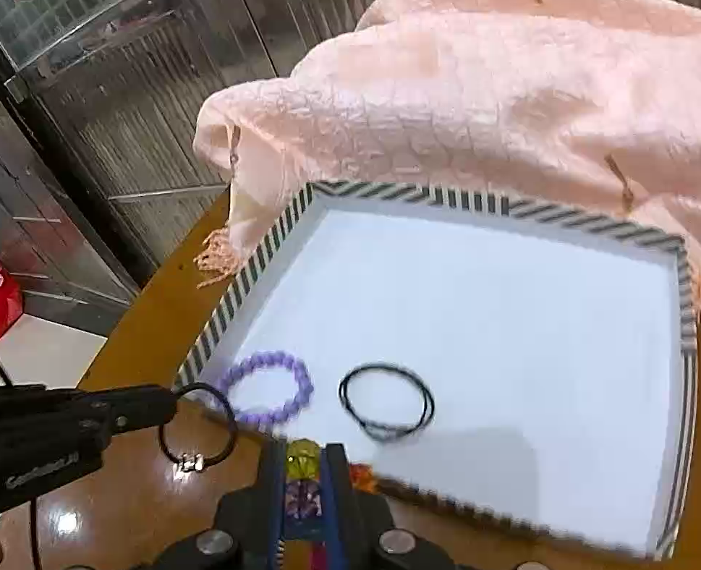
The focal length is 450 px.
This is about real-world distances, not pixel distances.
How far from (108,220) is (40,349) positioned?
40.48 inches

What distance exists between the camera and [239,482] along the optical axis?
267mm

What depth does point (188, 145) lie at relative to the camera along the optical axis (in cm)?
93.5

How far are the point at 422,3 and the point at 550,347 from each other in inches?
17.75

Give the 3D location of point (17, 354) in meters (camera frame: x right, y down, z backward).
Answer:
(-1.738, 0.315, -1.827)

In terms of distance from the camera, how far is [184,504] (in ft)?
0.860

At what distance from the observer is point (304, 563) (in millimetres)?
219

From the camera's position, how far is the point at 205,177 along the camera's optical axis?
0.999 meters

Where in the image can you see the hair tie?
(200,426)

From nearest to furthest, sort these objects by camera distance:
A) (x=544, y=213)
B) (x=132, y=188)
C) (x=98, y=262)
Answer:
(x=544, y=213), (x=132, y=188), (x=98, y=262)

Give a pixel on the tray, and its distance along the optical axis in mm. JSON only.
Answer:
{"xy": [460, 223], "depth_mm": 367}

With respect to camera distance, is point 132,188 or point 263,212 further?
point 132,188

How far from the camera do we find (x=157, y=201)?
3.753 feet

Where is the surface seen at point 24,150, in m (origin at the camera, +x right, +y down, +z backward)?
(-0.925, -0.432, -0.998)

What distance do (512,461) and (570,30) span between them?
0.399m

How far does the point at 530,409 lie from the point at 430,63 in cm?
29.6

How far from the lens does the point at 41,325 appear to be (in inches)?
75.79

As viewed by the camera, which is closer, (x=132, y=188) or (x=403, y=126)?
(x=403, y=126)

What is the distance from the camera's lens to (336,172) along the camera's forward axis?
17.03 inches
